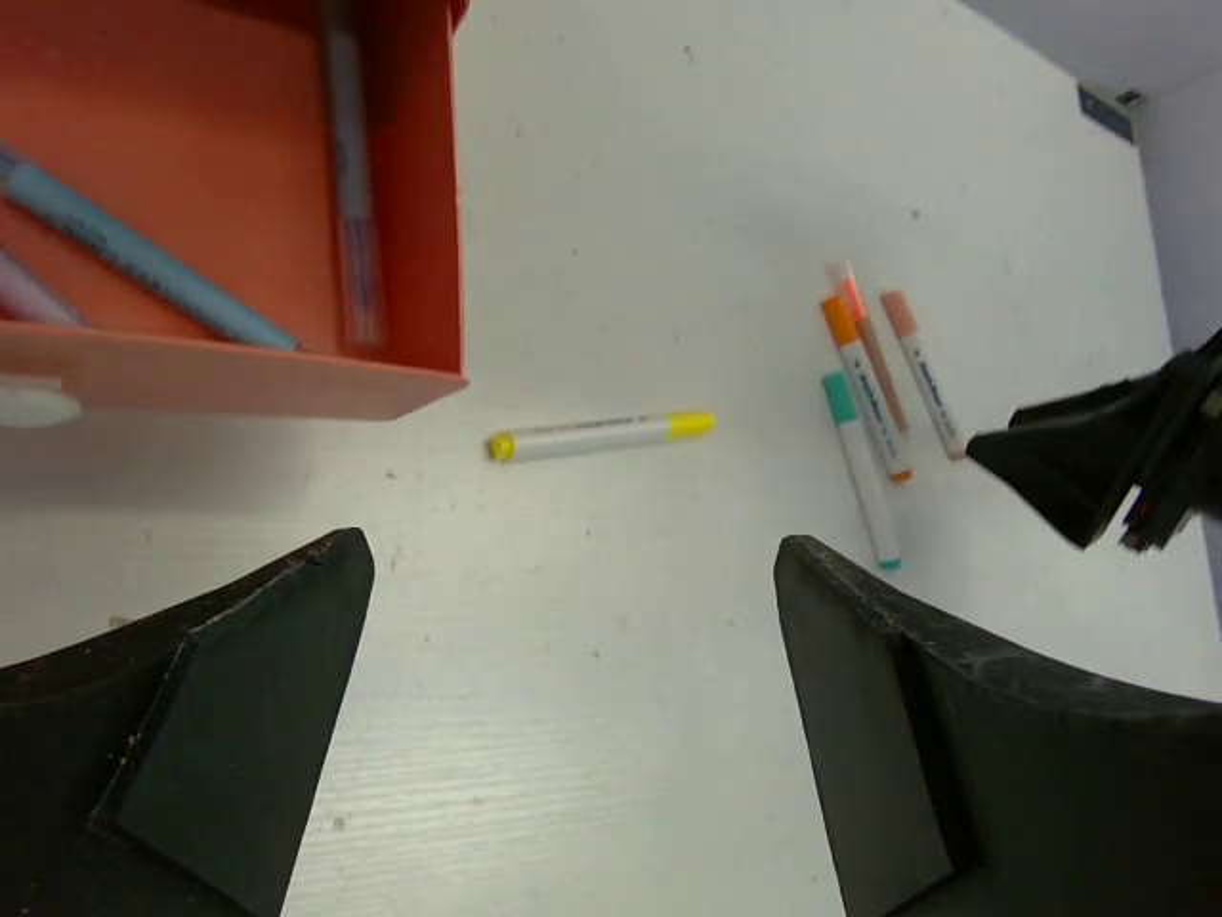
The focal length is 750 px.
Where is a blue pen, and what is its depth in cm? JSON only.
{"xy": [41, 191], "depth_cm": 18.7}
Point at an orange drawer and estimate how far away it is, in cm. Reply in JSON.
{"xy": [176, 109], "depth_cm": 21.1}
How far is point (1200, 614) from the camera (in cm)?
65.6
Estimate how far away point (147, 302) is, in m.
0.202
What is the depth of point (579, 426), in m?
0.355
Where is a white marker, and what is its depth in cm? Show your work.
Position in the image: (837, 386)
Endpoints: (833, 373), (893, 570)
Span in the image = √((893 - 833)² + (570 - 373)²) = 206 px
True span ≈ 12.3 cm
Depth = focal length × true span / span in the image = 750 × 12.3 / 206 = 44.8 cm
